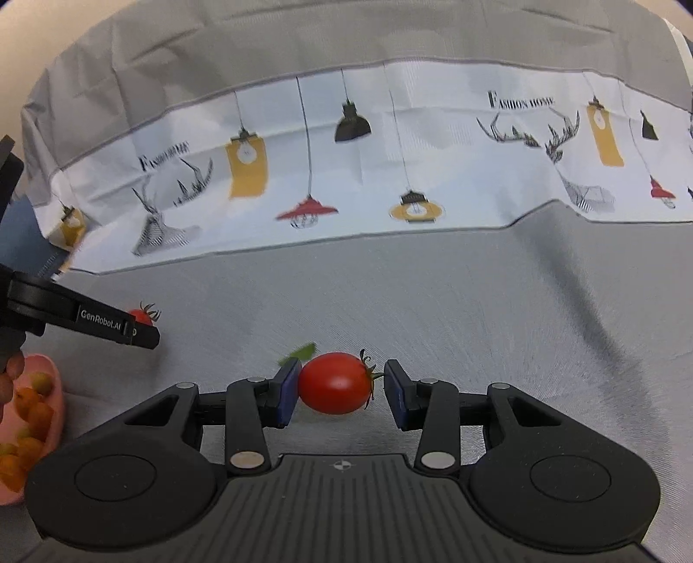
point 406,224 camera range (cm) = 35.2
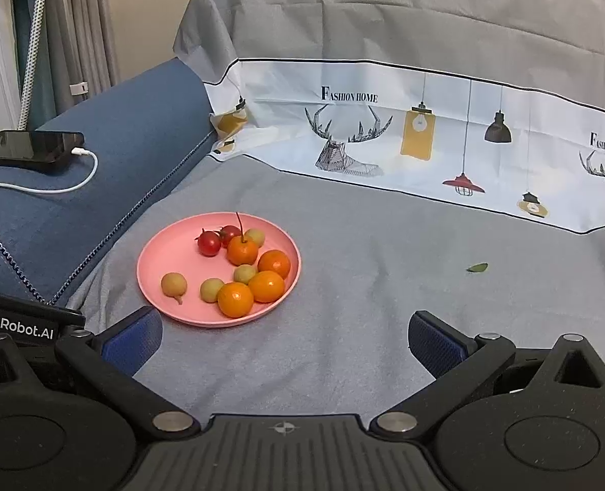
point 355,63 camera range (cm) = 69.0
